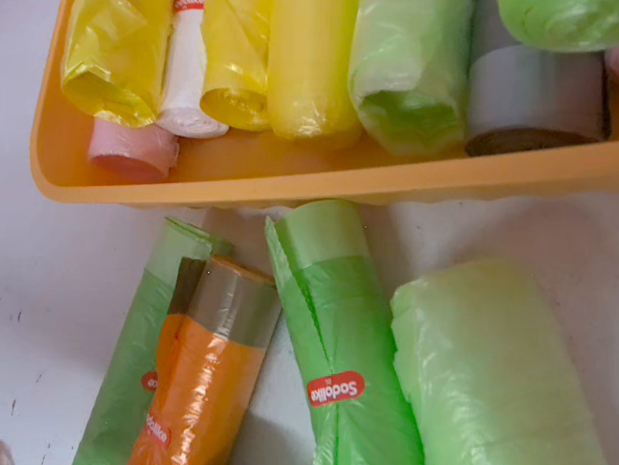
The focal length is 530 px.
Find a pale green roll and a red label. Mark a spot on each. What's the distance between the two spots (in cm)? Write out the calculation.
Pale green roll: pixel (411, 45), depth: about 19.7 cm
Red label: pixel (337, 388), depth: about 20.1 cm
Difference across the image: about 12.3 cm
Depth difference = 20.1 - 19.7 = 0.4 cm
Straight-line distance = sqrt(difference across the image^2 + depth difference^2) = sqrt(12.3^2 + 0.4^2) = 12.3 cm
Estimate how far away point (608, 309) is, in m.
0.189
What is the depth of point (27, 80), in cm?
52.0
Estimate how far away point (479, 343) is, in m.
0.169
